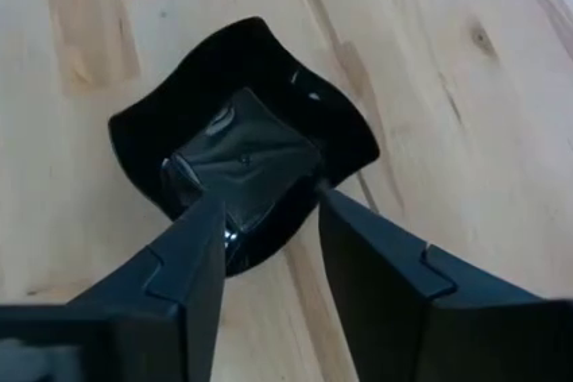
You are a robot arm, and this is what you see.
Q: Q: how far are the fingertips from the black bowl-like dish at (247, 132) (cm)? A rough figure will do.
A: 8
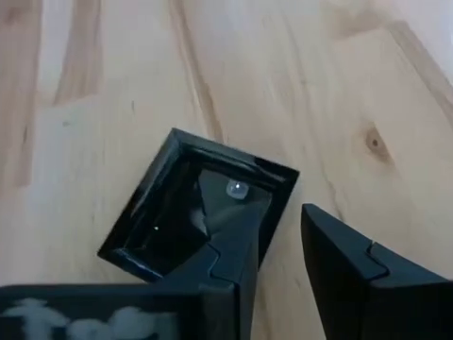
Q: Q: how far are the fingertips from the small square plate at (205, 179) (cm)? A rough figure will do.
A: 5
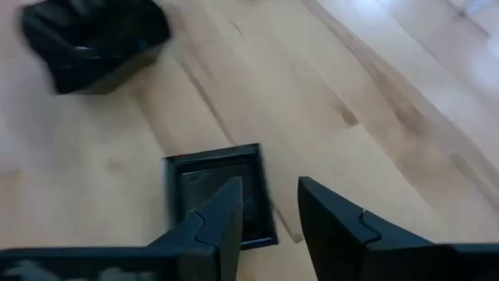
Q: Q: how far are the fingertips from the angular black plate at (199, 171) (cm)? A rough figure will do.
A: 8
